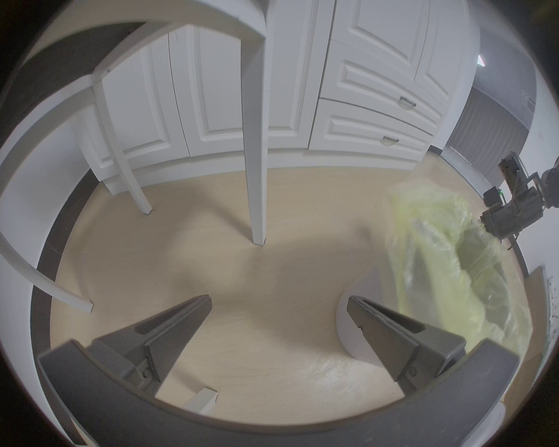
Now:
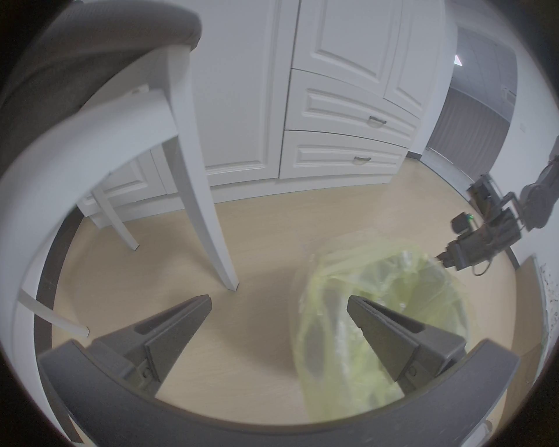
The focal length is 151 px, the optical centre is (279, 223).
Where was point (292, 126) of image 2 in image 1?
[326, 95]
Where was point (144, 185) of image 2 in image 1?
[167, 145]
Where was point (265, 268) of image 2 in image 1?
[295, 235]
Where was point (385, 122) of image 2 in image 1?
[415, 105]
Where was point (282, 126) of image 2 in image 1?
[317, 94]
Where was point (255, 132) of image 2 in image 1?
[289, 97]
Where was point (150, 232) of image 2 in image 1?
[169, 196]
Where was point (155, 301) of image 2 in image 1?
[169, 265]
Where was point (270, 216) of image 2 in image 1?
[298, 186]
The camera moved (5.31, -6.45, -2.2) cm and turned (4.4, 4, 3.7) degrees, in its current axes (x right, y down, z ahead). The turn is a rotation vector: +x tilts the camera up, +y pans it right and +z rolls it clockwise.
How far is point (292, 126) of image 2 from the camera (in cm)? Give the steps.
In image 1: (326, 95)
Lens distortion: too large to triangulate
Depth ~ 42.0 cm
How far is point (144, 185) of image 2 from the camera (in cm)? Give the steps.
In image 1: (167, 145)
Lens distortion: too large to triangulate
Depth ~ 37.7 cm
